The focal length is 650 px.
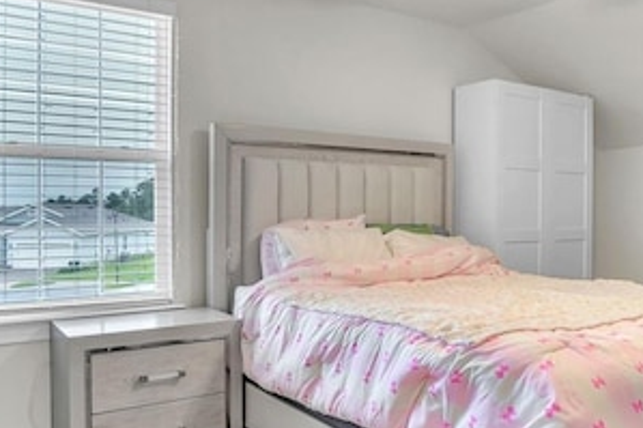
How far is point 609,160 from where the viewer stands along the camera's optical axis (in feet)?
15.9

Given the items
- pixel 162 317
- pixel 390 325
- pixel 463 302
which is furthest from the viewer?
pixel 162 317

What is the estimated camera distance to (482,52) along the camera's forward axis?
450 cm

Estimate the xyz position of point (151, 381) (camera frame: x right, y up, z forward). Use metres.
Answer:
(-0.68, -0.68, 2.70)

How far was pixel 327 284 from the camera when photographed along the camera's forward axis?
2925 millimetres

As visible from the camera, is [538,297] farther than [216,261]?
No

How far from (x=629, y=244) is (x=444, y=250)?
2.17 metres

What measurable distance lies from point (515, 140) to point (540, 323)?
241cm

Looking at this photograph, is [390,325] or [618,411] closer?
[618,411]

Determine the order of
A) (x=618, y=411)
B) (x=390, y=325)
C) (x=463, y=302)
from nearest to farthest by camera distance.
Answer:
1. (x=618, y=411)
2. (x=390, y=325)
3. (x=463, y=302)

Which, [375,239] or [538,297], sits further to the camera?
[375,239]

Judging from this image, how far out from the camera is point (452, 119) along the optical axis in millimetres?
4308

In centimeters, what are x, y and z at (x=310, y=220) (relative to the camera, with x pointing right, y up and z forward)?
(-5, -3, 347)

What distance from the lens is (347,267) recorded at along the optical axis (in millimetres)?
3032

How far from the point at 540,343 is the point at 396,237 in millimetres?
1841

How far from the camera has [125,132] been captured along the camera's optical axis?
3217 millimetres

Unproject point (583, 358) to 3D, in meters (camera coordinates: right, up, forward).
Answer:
(0.66, -0.36, 1.58)

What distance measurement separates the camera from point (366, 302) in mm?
2454

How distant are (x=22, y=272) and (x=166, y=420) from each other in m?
0.94

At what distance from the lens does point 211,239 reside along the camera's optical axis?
3.28 m

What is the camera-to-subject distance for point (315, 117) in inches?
147

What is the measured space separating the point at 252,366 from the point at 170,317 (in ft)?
1.47

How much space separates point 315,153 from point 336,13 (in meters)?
0.89
